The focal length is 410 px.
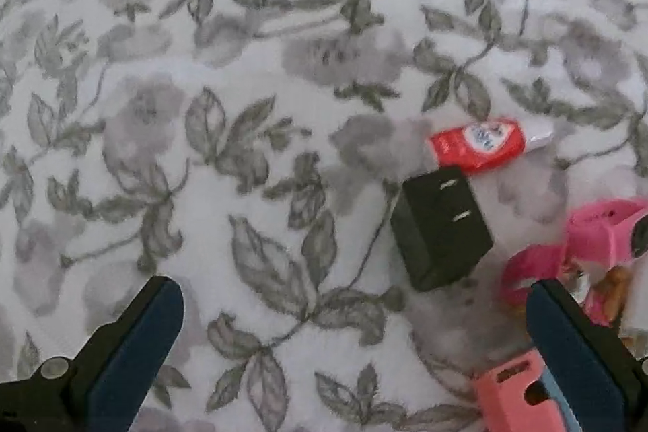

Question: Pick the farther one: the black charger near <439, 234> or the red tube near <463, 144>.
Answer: the red tube

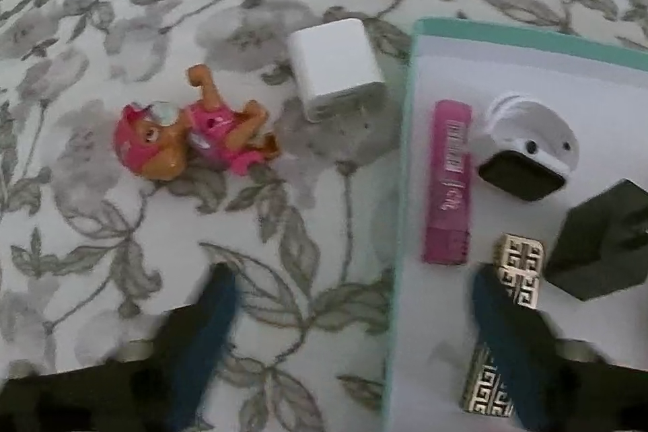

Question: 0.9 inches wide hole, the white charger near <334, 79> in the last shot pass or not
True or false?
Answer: false

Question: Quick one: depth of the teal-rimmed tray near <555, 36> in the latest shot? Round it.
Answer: about 8 inches

